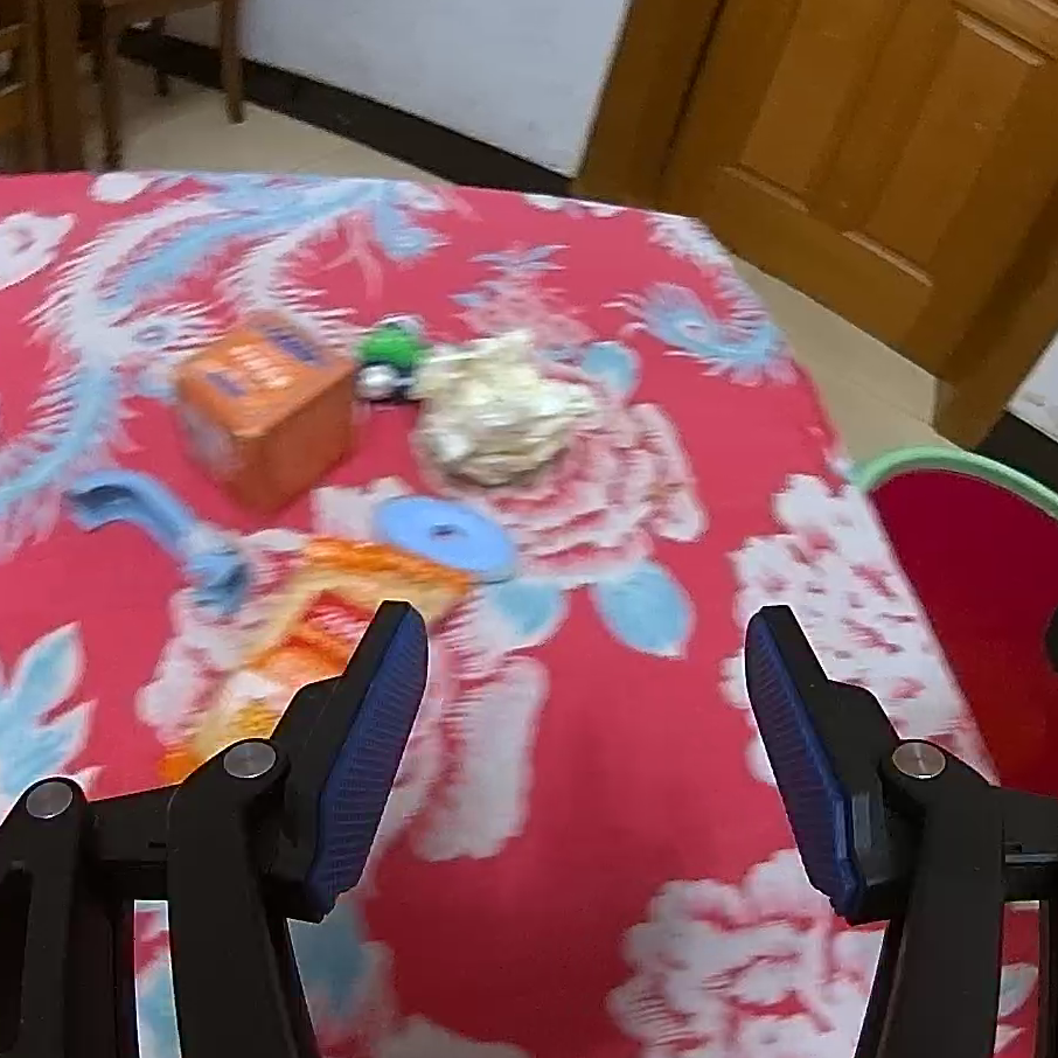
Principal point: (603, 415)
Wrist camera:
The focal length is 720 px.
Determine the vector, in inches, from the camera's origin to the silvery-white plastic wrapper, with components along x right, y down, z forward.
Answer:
(-1.2, -0.2, 9.2)
